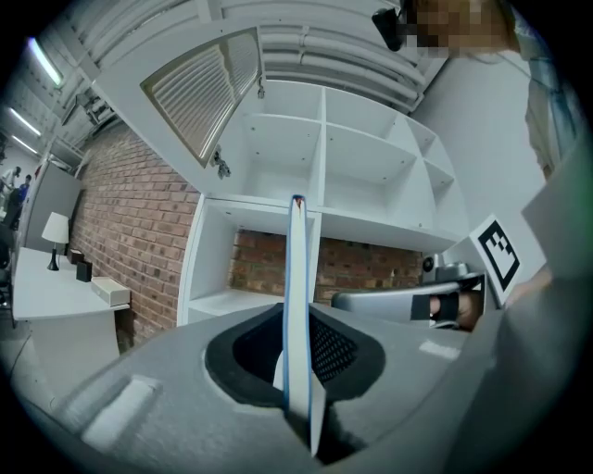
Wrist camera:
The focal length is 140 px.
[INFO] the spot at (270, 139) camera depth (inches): 19
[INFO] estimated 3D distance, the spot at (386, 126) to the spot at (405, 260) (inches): 30
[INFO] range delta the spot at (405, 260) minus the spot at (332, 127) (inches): 10
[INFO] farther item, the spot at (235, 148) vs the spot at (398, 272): spot at (398, 272)
